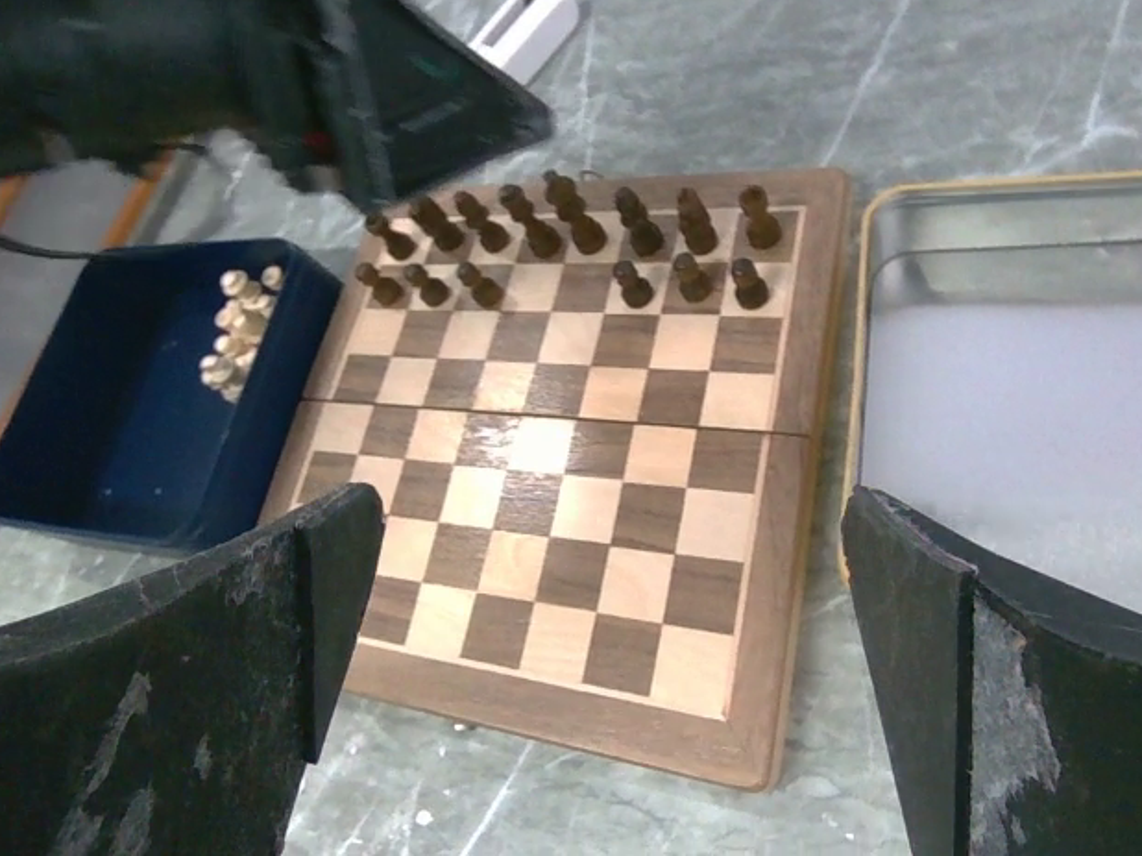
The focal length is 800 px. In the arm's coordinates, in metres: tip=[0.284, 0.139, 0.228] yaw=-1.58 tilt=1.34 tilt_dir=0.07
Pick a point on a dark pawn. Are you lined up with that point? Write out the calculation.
Dark pawn: pixel (634, 287)
Where the gripper would land if lowered vertically: (785, 662)
Error right in the image ≈ -0.059 m
Error up in the image ≈ 0.178 m
Image right, in the arm's axes = (cos(yaw), sin(yaw)) = (cos(-1.58), sin(-1.58)) = (-0.009, -1.000)
Image up, in the arm's axes = (-sin(yaw), cos(yaw)) = (1.000, -0.009)
Move = error right × image right + error up × image up = -0.059 × (-0.009, -1.000) + 0.178 × (1.000, -0.009) = (0.179, 0.057) m
Target = tip + move = (0.284, 0.139) + (0.179, 0.057) = (0.463, 0.196) m
Length of the move = √(0.179² + 0.057²) = 0.188 m
Lined up (within 0.02 m)? 0.188 ≥ 0.02, so no
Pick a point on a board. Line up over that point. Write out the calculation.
Board: pixel (579, 431)
Where the gripper would land if lowered vertically: (785, 662)
Error right in the image ≈ -0.091 m
Error up in the image ≈ 0.110 m
Image right, in the arm's axes = (cos(yaw), sin(yaw)) = (cos(-1.58), sin(-1.58)) = (-0.009, -1.000)
Image up, in the arm's axes = (-sin(yaw), cos(yaw)) = (1.000, -0.009)
Move = error right × image right + error up × image up = -0.091 × (-0.009, -1.000) + 0.110 × (1.000, -0.009) = (0.111, 0.090) m
Target = tip + move = (0.284, 0.139) + (0.111, 0.090) = (0.395, 0.229) m
Length of the move = √(0.111² + 0.090²) = 0.143 m
Lined up already (within 0.02 m)? 0.143 ≥ 0.02, so no
